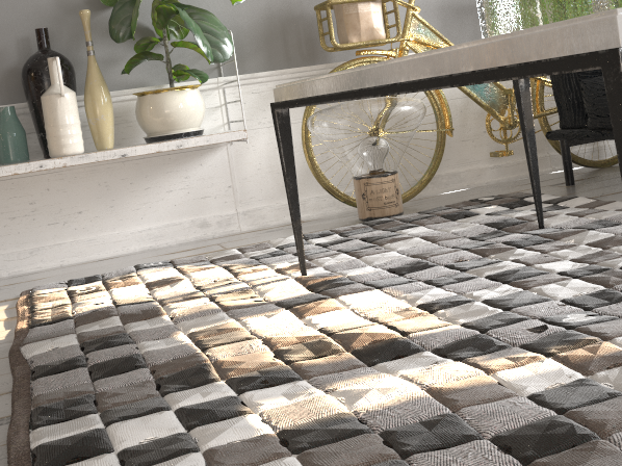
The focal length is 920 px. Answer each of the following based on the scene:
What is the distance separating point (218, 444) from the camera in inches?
50.4

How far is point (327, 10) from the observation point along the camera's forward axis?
3367 millimetres

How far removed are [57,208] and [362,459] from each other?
249cm

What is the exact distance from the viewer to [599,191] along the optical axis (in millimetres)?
3157

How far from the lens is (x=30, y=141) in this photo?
11.0 ft

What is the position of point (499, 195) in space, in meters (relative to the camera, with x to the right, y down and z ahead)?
(0.68, -0.13, 3.30)

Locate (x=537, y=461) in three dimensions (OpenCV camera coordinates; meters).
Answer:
(0.25, 0.25, 1.06)

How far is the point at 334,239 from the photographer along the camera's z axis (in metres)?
2.93

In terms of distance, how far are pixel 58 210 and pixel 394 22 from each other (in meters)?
1.50

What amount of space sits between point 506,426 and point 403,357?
15.9 inches

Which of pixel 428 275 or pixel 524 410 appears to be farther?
pixel 428 275

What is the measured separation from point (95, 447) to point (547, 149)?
9.90 feet

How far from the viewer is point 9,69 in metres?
3.31

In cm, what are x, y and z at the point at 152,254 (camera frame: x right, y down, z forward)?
(-56, 7, 334)

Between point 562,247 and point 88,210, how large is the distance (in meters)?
1.87

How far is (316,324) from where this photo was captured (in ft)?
6.13

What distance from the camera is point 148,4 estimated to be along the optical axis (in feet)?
11.2

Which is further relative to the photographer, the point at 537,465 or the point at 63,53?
the point at 63,53

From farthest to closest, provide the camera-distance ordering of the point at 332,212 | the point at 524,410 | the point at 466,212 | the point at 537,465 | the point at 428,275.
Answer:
the point at 332,212, the point at 466,212, the point at 428,275, the point at 524,410, the point at 537,465

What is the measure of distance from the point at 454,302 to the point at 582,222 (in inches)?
32.3

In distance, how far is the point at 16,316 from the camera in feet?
8.40

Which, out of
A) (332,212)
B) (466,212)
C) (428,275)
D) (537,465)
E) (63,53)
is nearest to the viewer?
(537,465)
